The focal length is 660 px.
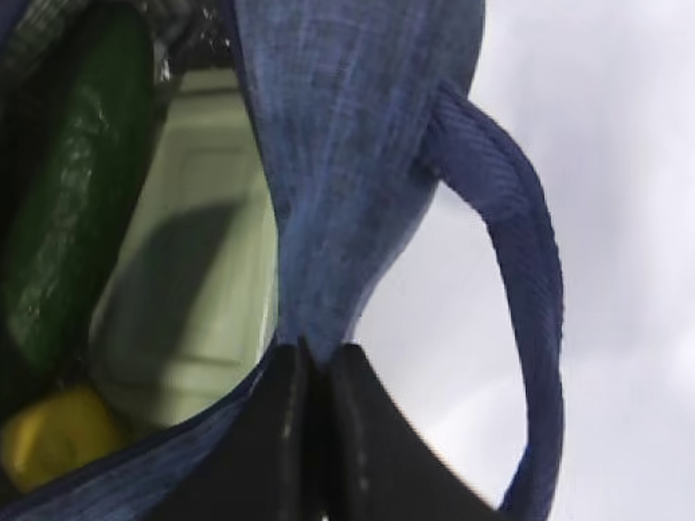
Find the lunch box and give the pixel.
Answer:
(199, 275)

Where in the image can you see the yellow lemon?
(57, 437)

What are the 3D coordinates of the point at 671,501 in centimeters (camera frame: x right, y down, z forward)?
(16.7, 12.4, 35.2)

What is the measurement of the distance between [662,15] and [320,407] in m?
0.375

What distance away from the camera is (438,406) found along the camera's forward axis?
0.359 m

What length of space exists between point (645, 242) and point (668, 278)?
0.89 inches

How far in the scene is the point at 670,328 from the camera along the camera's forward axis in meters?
0.365

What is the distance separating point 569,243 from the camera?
37.3 centimetres

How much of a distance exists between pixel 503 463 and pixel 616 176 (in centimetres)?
17.1

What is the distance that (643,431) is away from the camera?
1.171 ft

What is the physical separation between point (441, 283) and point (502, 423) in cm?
8.0

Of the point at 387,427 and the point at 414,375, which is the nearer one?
the point at 387,427

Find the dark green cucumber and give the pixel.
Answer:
(70, 208)

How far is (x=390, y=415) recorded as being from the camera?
0.092 meters

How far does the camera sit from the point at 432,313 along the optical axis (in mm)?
366

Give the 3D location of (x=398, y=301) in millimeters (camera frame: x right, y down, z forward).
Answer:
(28, 23, 366)

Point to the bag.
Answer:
(346, 128)

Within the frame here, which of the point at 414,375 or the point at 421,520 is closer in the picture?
the point at 421,520

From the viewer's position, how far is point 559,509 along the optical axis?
1.156 ft

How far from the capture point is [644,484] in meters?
0.353

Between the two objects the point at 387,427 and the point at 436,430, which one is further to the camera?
the point at 436,430
